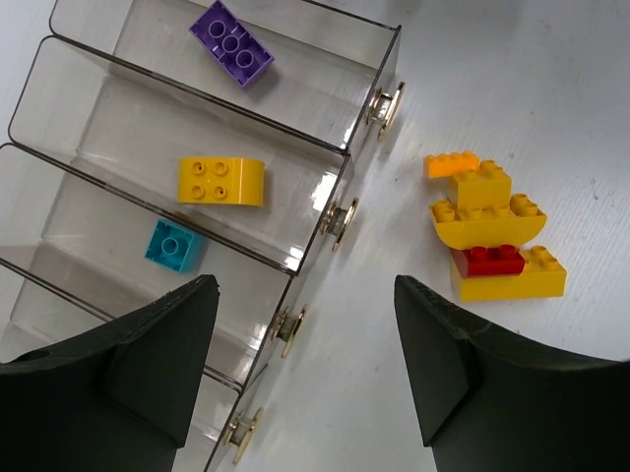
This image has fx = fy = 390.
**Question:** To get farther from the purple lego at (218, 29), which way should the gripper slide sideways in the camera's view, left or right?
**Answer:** Right

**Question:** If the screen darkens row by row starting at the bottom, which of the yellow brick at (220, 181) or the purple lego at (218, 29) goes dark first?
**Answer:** The yellow brick

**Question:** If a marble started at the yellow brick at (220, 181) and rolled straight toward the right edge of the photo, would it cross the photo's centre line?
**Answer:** Yes

